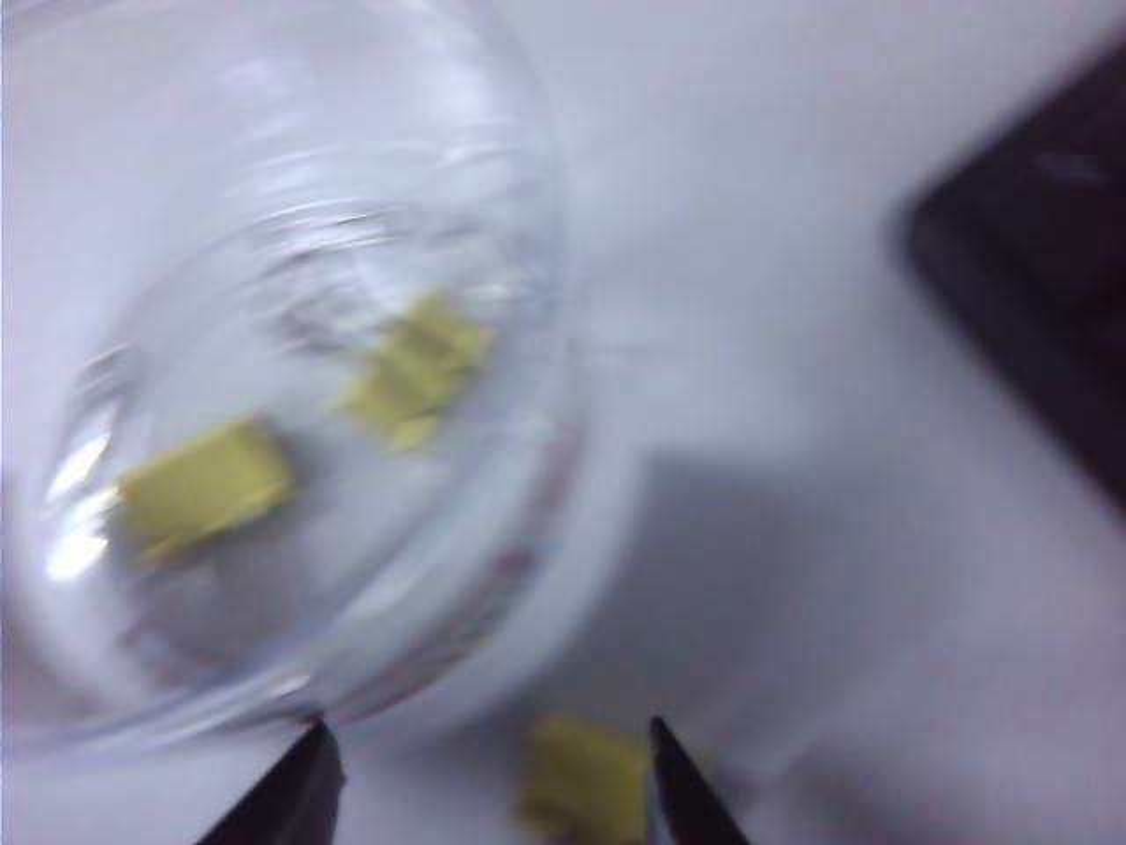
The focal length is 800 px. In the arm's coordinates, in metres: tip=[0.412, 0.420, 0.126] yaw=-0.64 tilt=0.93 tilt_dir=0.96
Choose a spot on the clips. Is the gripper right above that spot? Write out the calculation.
Clips: at (409, 370)
Going straight down, the gripper lands at: (529, 734)
Gap right in the image ≈ -0.022 m
Gap up in the image ≈ 0.060 m
Image right, in the arm's axes = (cos(yaw), sin(yaw)) = (cos(-0.64), sin(-0.64)) = (0.802, -0.597)
Image up, in the arm's axes = (-sin(yaw), cos(yaw)) = (0.597, 0.802)
Move = gap right * image right + gap up * image up = -0.022 * (0.802, -0.597) + 0.060 * (0.597, 0.802) = (0.018, 0.061) m
Target = tip + move = (0.412, 0.420) + (0.018, 0.061) = (0.430, 0.481) m
Length of the move = sqrt(0.018^2 + 0.061^2) = 0.064 m
Lined up (within 0.02 m)? 0.064 >= 0.02, so no
